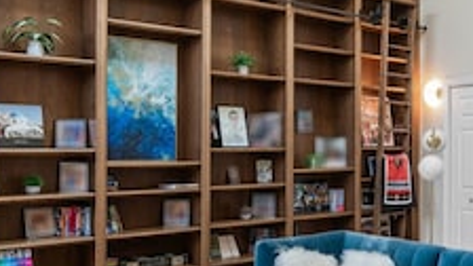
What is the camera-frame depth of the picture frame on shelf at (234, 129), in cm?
532.0
